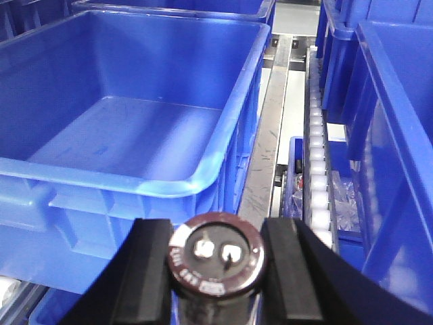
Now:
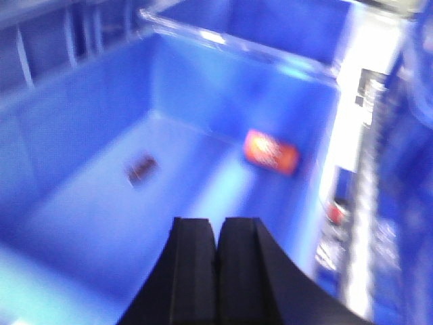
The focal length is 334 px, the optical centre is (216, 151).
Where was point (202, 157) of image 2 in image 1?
[157, 120]
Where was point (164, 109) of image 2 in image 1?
[114, 89]
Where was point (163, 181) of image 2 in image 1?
[122, 144]
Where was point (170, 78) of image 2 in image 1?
[112, 56]
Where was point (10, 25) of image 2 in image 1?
out of view
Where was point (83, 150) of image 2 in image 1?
[37, 127]
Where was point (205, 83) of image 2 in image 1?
[146, 53]
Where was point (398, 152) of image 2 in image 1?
[332, 78]
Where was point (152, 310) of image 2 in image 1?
on the gripper
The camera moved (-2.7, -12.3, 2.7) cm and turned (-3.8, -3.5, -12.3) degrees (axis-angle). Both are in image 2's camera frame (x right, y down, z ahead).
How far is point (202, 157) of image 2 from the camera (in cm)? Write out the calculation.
Match in image 1: (157, 120)
Lens distortion: small
Without the rotation = (157, 120) rotated by (3.8, 3.5, 12.3) degrees = (188, 88)
Disparity in y = 88 - 157 = -69 px
Pixels from centre = 88 - 151 = -63 px
Depth = (focal length * move down - pixels from centre * move ahead) / disparity = (334 * (-12.3) - (-63) * 2.7) / (-69) = (-4108.2 - (-170.1)) / (-69) = -3938.1 / (-69) = 57.1 cm
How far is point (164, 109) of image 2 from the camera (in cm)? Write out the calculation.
Match in image 1: (114, 89)
Lens distortion: small
Without the rotation = (114, 89) rotated by (3.8, 3.5, 12.3) degrees = (152, 49)
Disparity in y = 49 - 109 = -60 px
Pixels from centre = 49 - 151 = -102 px
Depth = (focal length * move down - pixels from centre * move ahead) / disparity = (334 * (-12.3) - (-102) * 2.7) / (-60) = (-4108.2 - (-275.4)) / (-60) = -3832.8 / (-60) = 63.9 cm
